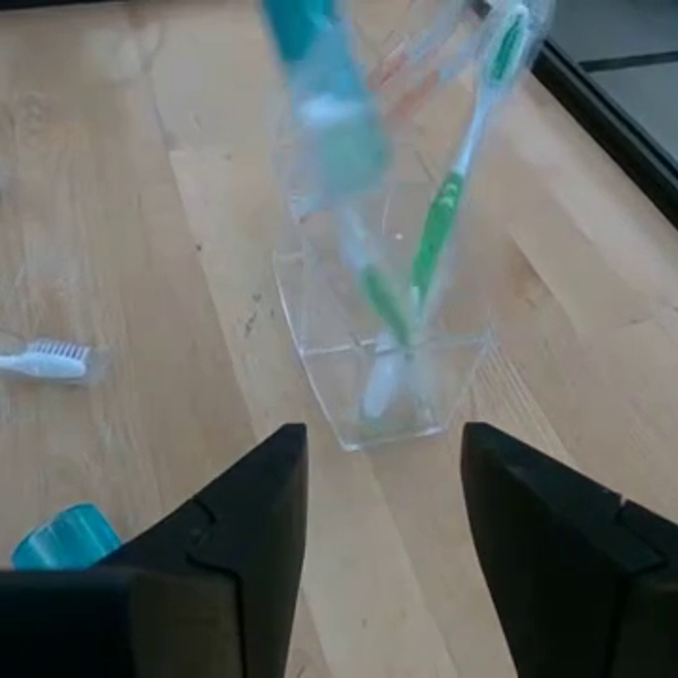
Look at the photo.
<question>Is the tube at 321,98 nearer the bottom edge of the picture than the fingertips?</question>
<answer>No.</answer>
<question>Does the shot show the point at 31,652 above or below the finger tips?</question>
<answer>In the shot, the point at 31,652 is below the finger tips.</answer>
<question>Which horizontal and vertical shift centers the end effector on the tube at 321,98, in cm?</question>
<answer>To face the tube at 321,98 head-on, the hand should translate 1.2 cm to the left and 6.0 cm up.</answer>
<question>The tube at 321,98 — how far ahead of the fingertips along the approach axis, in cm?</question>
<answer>Moving straight along its axis, the tool tip reaches the level of the tube at 321,98 after 10.0 cm.</answer>
